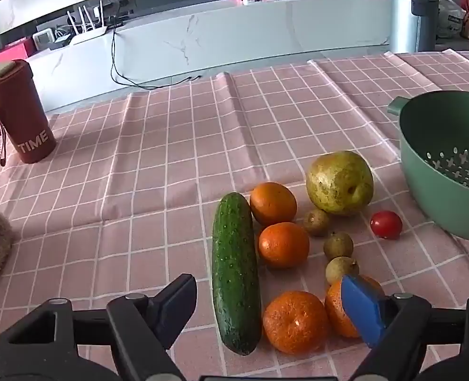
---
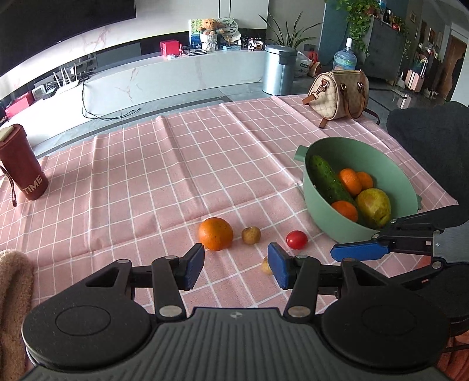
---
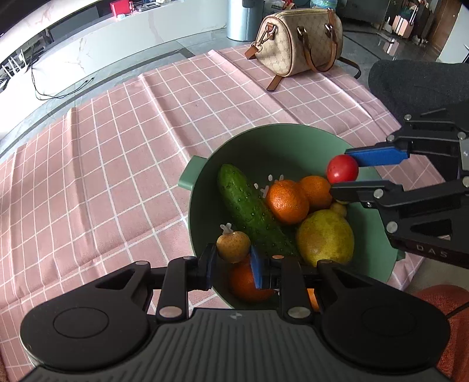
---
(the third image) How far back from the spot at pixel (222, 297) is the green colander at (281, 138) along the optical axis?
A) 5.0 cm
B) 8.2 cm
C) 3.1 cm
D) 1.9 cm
B
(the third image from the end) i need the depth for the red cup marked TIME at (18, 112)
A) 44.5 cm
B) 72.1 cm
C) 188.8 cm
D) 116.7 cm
A
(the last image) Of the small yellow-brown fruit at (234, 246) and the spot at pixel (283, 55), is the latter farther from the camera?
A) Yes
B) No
A
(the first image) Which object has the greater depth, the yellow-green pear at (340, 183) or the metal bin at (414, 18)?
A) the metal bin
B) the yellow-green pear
A
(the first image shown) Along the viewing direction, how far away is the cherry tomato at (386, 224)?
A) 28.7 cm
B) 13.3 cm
A
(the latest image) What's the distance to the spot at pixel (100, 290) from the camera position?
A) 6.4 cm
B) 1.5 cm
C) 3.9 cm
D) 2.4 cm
A
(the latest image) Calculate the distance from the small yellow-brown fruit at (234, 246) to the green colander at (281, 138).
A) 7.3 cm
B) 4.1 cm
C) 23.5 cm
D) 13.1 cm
D
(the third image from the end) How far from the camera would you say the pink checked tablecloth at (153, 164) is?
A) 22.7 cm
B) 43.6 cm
B
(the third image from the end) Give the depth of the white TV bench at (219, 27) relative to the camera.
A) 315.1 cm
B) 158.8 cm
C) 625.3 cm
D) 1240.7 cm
B
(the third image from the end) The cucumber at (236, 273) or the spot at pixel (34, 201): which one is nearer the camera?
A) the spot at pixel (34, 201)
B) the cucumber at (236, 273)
B
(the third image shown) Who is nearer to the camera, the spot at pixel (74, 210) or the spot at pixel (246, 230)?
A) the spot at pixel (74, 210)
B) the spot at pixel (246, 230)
B
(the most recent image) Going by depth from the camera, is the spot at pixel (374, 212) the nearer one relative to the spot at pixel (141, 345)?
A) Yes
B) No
B
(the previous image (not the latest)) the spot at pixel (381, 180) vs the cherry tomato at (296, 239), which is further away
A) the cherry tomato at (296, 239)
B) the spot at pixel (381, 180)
B
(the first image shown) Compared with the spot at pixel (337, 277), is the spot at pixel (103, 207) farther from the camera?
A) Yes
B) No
A
